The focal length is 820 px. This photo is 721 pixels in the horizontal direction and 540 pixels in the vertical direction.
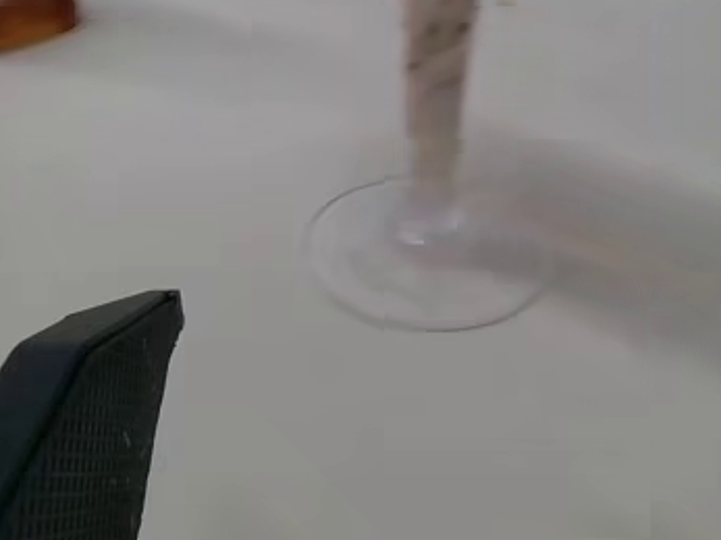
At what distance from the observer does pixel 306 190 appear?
10.17 inches

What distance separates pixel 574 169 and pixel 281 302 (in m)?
0.11

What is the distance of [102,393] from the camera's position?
7.7 centimetres

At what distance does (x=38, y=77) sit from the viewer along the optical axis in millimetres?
324

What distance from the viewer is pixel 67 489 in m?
0.07

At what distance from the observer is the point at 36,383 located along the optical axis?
0.234ft

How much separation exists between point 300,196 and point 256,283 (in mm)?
42

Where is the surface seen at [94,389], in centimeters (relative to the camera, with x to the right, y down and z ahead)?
(-2.4, 1.1, 7.5)

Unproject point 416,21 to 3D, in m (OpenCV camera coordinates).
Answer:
(0.014, -0.061, 0.199)

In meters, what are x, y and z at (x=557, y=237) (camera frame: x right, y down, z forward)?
(0.058, -0.009, 0.240)

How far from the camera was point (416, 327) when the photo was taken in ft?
0.69

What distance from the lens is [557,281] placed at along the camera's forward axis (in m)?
0.23

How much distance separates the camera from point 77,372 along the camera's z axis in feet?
0.24

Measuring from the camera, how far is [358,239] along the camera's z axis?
0.783 feet

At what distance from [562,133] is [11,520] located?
0.25 metres
